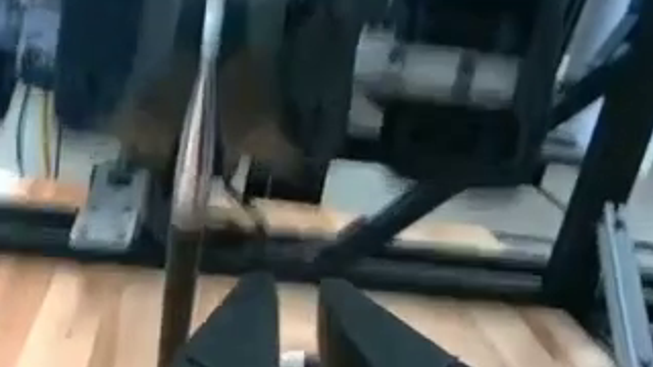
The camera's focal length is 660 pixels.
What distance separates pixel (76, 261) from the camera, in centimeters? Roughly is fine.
53 cm.
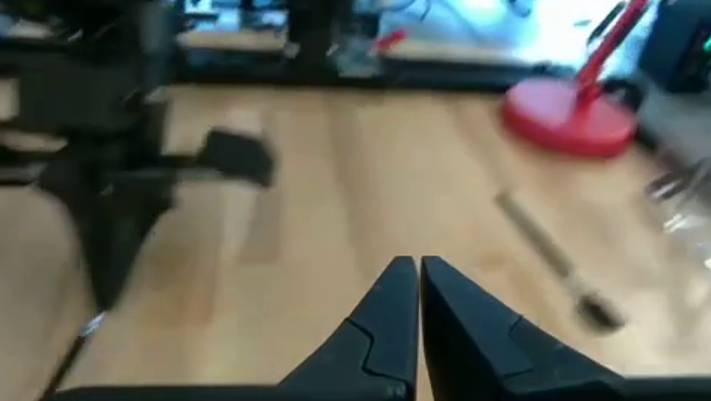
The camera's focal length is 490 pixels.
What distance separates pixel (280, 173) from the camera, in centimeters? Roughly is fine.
43 cm.
